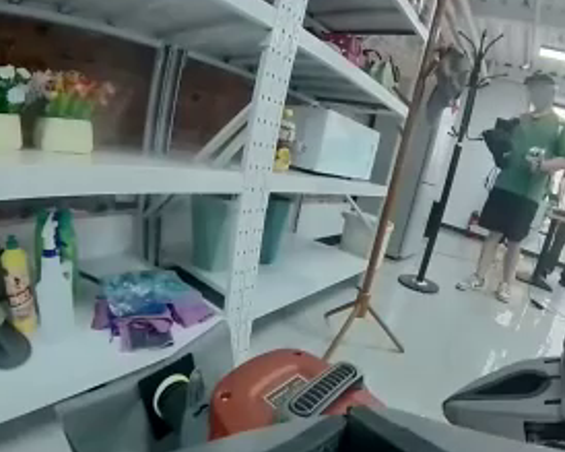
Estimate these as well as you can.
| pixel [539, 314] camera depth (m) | 1.717 |
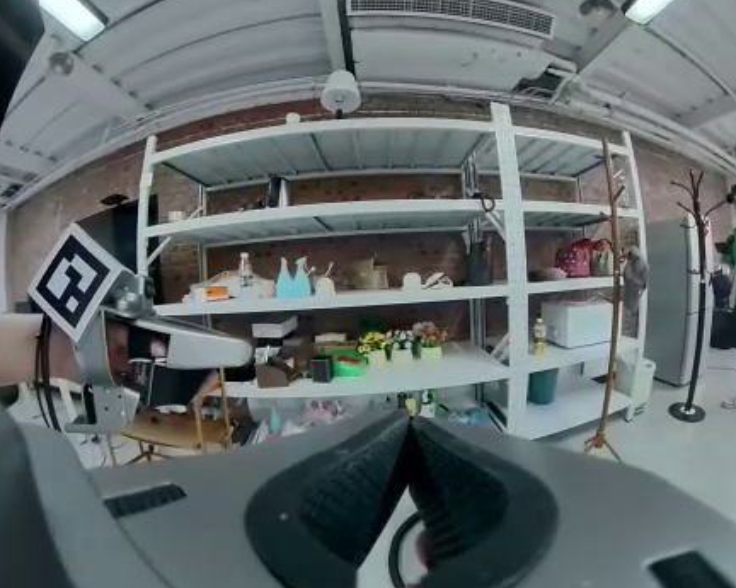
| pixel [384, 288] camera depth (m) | 1.451 |
